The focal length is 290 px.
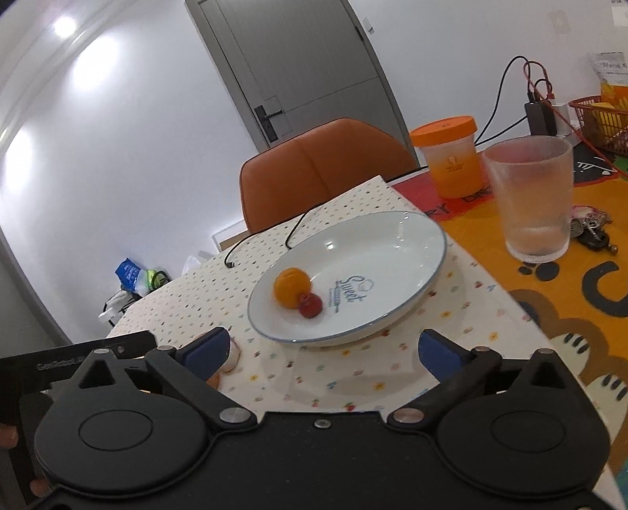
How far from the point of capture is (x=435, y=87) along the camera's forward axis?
104.1cm

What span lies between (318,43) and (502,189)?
1.683 metres

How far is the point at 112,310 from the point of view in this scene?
5.751 feet

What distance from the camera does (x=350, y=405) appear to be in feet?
0.602

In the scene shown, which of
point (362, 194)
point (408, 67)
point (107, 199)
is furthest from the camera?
point (107, 199)

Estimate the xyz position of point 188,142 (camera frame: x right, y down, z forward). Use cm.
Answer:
(-77.1, -68.9, 160.0)

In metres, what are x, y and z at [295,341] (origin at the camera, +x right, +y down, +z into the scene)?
(-0.014, 0.063, 0.209)

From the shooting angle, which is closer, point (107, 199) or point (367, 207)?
point (367, 207)

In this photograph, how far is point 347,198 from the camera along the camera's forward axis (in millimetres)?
565

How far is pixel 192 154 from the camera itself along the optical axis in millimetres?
1633

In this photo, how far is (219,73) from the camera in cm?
143.4

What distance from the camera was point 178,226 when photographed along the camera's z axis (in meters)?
1.803

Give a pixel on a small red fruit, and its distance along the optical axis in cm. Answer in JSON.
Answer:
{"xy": [310, 304], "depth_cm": 27.8}

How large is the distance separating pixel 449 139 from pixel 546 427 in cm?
37.1

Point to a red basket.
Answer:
(603, 117)

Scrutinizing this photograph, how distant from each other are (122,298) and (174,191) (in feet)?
2.855

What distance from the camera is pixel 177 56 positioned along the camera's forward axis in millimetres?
1366

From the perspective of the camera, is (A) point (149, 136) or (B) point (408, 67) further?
(A) point (149, 136)

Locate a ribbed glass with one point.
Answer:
(532, 200)

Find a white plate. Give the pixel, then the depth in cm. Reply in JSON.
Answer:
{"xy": [397, 236], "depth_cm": 31.5}

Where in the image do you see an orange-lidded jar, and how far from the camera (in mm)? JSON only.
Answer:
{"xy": [453, 161], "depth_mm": 356}

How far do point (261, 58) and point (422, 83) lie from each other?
91.7 centimetres
